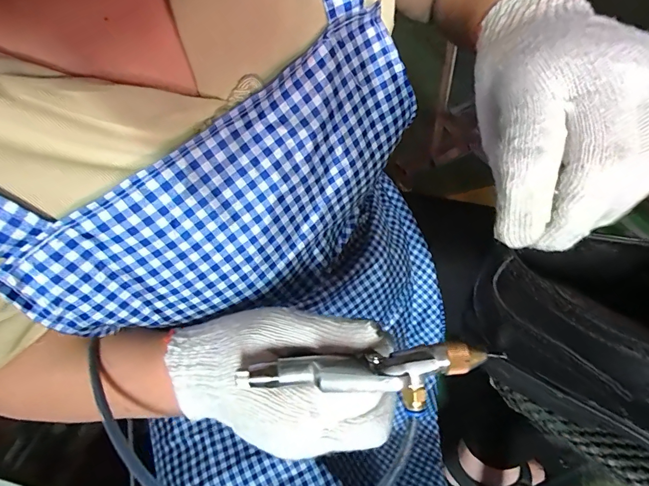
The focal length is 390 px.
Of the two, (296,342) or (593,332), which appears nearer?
(593,332)

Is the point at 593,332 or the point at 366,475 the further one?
the point at 366,475

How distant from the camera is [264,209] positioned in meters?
0.226

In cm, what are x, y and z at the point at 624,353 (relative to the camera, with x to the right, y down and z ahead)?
(12.7, 4.7, 16.4)

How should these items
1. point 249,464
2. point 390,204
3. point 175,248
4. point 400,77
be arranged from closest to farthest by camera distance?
point 175,248 < point 400,77 < point 249,464 < point 390,204

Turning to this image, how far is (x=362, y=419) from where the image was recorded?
20.2cm

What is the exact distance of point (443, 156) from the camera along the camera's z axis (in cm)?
112.9

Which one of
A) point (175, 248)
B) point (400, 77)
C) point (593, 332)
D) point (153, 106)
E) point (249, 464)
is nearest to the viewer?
point (593, 332)

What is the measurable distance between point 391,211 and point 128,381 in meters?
0.350

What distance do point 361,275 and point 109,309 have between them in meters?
0.248

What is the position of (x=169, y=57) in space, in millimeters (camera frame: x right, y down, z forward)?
(-74, -88, 183)

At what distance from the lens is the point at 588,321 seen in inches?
6.66

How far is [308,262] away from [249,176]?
0.291 feet

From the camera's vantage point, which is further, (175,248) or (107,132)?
(175,248)

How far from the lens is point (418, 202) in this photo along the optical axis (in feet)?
1.843

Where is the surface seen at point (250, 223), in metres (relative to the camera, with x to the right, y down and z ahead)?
(-0.043, -0.011, 0.225)

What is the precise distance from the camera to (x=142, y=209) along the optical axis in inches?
7.70

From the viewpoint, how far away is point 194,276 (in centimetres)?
22.4

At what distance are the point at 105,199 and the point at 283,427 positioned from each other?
0.474 feet

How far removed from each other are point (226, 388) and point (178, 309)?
61 millimetres

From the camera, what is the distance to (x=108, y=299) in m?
0.215

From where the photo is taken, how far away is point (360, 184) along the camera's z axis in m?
0.271

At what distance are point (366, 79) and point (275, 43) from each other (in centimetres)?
6.4
